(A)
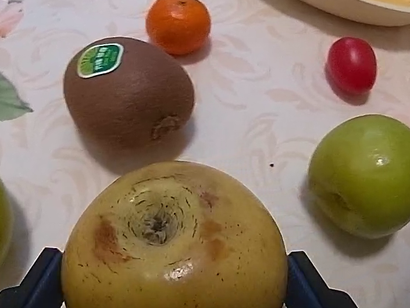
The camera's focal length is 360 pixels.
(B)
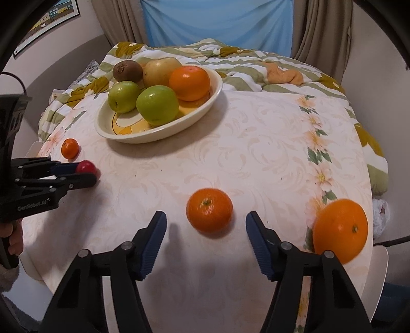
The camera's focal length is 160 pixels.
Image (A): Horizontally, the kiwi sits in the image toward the left.
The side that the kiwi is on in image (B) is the left.
